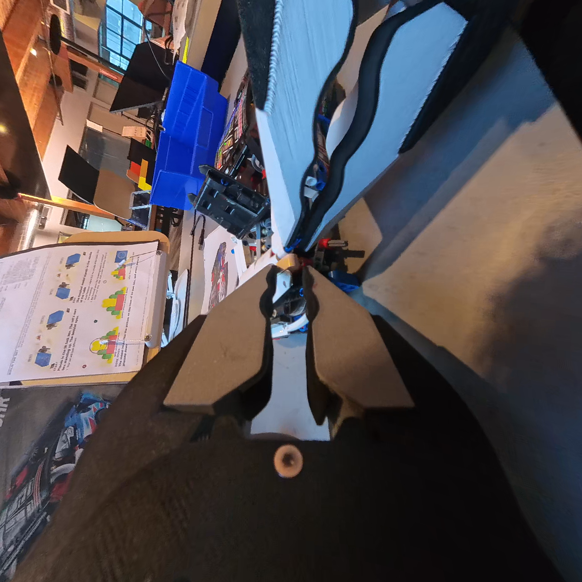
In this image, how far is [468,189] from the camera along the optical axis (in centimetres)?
11.4

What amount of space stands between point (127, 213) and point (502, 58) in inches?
87.58

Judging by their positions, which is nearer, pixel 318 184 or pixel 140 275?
pixel 318 184

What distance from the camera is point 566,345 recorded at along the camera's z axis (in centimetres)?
8.3

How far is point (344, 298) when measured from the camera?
10.4 centimetres

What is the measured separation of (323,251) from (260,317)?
0.092 metres

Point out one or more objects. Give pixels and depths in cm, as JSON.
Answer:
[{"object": "instruction sheet", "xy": [75, 312], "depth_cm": 48.9}, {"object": "table", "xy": [441, 239], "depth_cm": 12.1}]

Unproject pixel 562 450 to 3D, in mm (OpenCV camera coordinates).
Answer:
(89, 52, 80)

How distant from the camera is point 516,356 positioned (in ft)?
0.303

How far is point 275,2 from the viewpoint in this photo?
7.2cm

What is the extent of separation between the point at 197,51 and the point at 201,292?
0.517 m

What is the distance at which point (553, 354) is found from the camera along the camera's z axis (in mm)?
85

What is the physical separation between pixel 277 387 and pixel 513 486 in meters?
0.162

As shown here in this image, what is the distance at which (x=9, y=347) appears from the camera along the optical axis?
0.463m

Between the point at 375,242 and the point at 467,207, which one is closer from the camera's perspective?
the point at 467,207

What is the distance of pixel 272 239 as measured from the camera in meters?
0.154

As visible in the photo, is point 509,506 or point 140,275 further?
point 140,275

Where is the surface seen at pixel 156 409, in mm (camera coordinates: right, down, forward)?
(-35, 31, 63)
